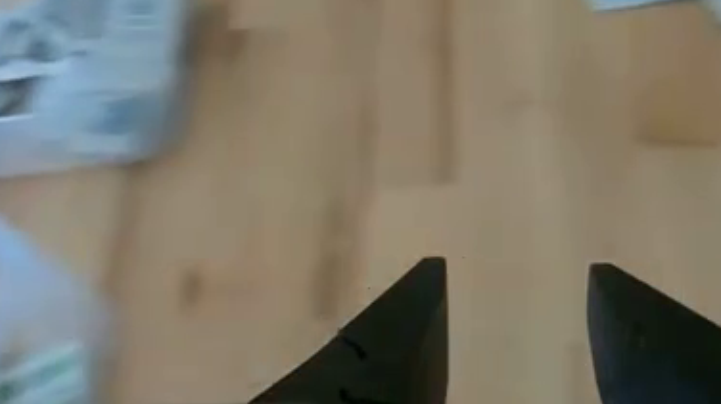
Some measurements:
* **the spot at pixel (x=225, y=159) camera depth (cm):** 33.9
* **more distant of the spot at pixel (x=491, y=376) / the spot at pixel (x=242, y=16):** spot at pixel (x=242, y=16)
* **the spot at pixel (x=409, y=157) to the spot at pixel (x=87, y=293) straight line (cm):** 16.8
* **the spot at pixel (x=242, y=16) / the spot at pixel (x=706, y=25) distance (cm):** 26.2
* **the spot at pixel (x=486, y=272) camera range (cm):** 27.5
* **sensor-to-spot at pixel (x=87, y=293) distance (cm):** 32.5
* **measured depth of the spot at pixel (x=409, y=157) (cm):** 30.9
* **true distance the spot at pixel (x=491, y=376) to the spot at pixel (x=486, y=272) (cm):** 4.5
